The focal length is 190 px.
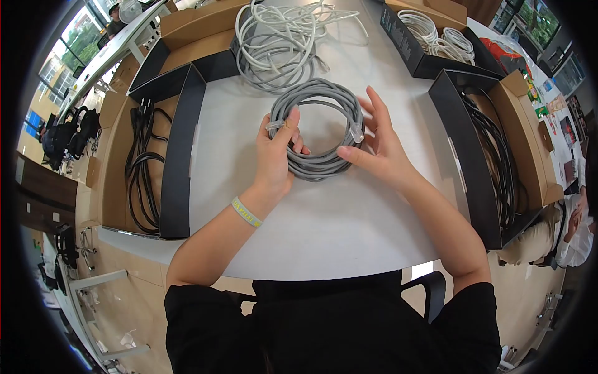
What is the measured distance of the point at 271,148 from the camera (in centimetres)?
22.8

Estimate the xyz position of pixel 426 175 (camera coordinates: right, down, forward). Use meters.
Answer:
(0.205, 0.003, 0.287)

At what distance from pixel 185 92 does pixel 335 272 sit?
0.405 metres

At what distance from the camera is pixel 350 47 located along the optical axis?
0.364 meters

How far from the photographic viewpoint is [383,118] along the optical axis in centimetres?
22.8

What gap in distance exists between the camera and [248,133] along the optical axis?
0.321 m

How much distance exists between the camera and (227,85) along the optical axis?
355 mm

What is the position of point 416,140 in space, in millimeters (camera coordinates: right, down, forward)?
(194, -60, 304)

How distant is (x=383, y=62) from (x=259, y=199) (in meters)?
0.381

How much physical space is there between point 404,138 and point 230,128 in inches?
12.47

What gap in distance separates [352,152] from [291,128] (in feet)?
0.254

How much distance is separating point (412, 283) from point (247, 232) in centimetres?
51.6

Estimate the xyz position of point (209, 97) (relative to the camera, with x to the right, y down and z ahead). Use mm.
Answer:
(-213, -164, 348)

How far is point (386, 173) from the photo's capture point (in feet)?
0.709

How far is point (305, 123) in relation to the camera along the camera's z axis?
32.0 centimetres

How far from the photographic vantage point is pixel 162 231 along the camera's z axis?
20.5cm

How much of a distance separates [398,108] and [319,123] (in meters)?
0.158

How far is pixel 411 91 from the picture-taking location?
33.1 centimetres
